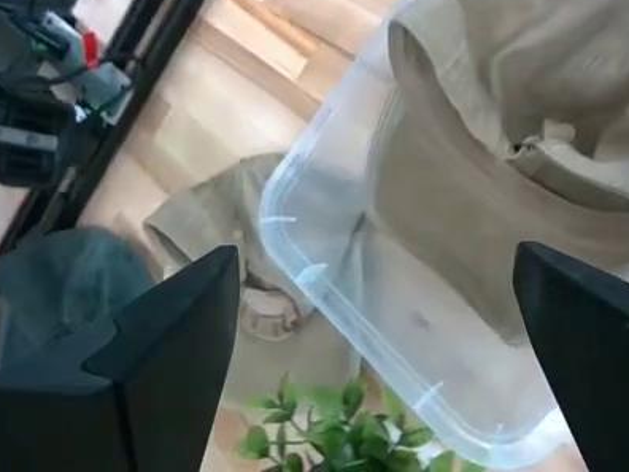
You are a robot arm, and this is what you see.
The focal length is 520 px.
Operator: Which direction along each gripper axis, and how far, to get the fingertips on the hat at <289, 342>? Answer in cm.
Robot: left by 5, down by 22 and forward by 26
